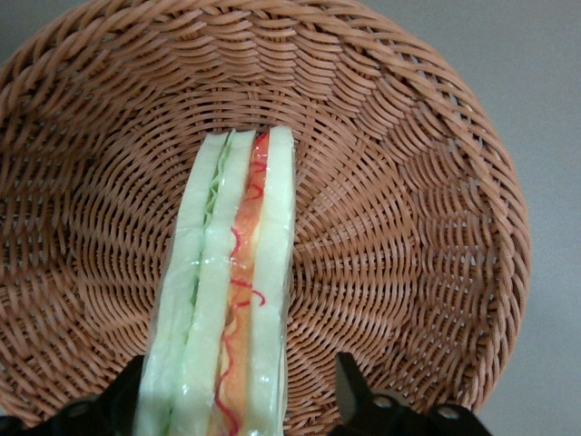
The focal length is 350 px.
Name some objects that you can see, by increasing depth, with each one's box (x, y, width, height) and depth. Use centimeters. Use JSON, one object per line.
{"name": "wrapped sandwich", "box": [133, 127, 162, 309], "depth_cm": 12.7}
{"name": "brown wicker basket", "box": [0, 0, 530, 434], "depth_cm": 21.5}

